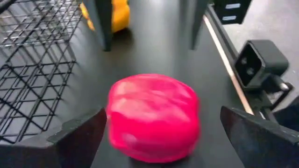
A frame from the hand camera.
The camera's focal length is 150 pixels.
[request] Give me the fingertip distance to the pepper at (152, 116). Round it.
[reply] roughly 1 cm
